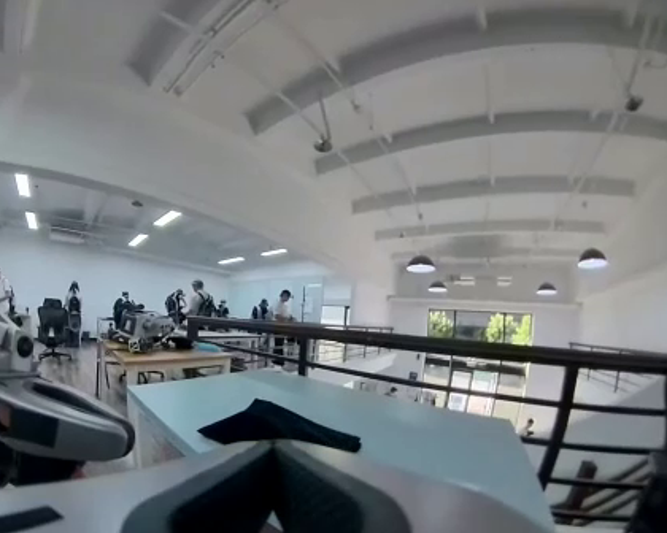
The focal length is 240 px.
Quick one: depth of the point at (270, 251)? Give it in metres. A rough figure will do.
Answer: 5.82 m or so.
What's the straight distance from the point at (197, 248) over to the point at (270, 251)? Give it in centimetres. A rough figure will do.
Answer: Looks like 204 cm.
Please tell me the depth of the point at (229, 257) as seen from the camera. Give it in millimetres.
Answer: That's 6036 mm.
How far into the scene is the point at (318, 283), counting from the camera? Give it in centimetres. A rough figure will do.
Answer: It's 587 cm away.
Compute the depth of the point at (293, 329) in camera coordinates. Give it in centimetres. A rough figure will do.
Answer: 154 cm.
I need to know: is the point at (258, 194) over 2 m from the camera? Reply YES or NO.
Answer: YES
